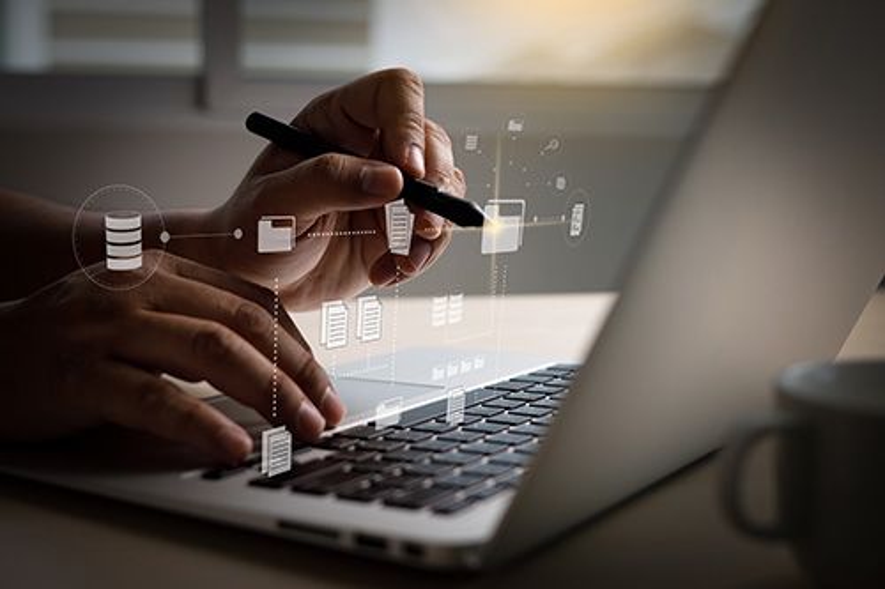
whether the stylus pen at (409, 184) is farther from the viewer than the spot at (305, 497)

Yes.

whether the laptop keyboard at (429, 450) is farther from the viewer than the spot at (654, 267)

Yes.

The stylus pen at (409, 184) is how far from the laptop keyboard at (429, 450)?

18.4 centimeters.

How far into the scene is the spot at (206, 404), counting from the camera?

92.6 centimeters.

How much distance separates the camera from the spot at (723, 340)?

88.8 centimeters.

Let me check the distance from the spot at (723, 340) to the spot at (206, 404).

27.0 centimeters.

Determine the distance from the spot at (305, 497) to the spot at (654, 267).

21.7 centimeters.

